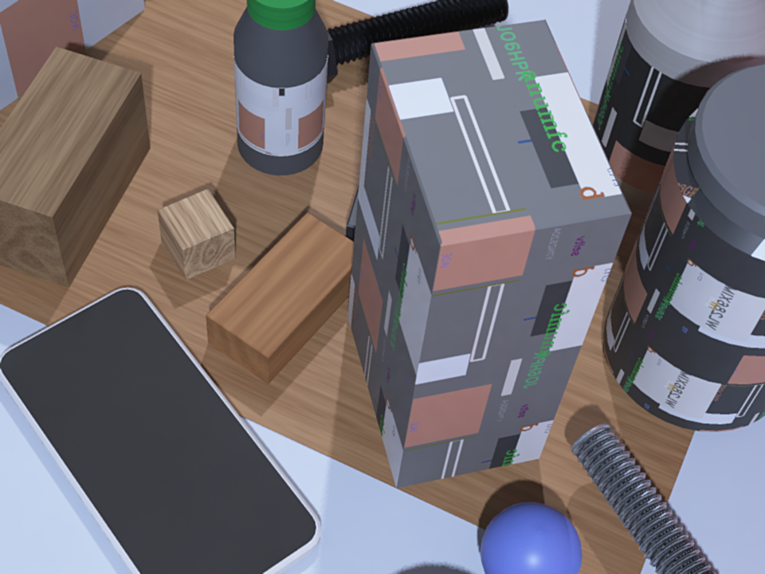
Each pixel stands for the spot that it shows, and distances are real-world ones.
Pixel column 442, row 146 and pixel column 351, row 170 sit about 22.1 centimeters from each other.
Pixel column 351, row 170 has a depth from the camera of 64.2 centimeters.
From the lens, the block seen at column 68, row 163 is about 56.5 centimeters away.
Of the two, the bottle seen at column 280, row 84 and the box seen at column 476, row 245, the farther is the bottle.
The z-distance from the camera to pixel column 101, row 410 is 55.0 centimeters.
